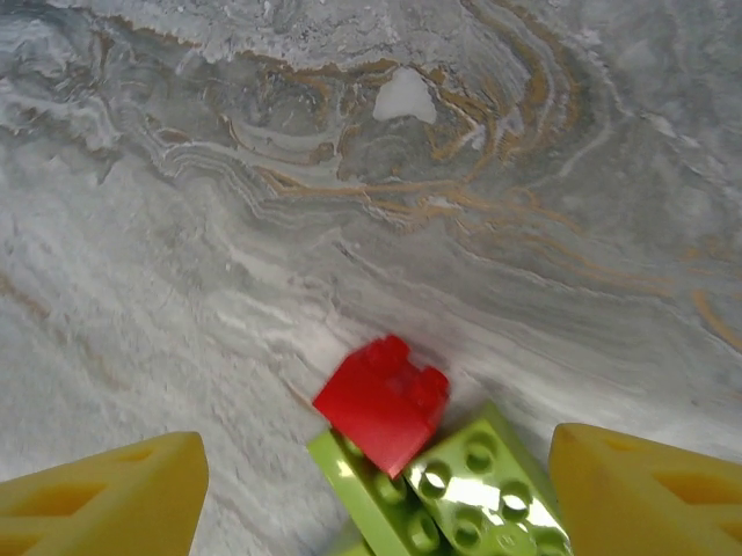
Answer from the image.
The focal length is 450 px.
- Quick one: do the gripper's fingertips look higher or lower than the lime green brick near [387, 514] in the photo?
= Higher
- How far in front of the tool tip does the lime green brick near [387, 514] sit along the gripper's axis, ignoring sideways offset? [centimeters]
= 1.8
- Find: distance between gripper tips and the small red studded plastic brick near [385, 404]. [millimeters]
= 34
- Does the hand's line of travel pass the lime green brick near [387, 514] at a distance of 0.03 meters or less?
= Nope
